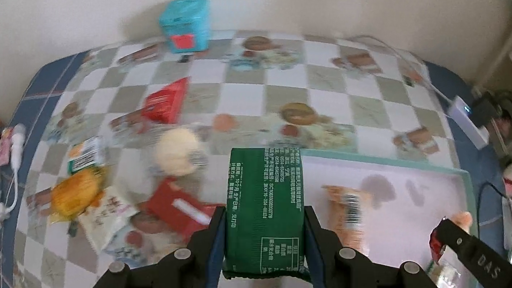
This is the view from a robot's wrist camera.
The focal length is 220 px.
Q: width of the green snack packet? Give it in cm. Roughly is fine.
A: 4 centimeters
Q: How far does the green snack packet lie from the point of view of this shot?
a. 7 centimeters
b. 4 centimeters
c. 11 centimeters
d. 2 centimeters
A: c. 11 centimeters
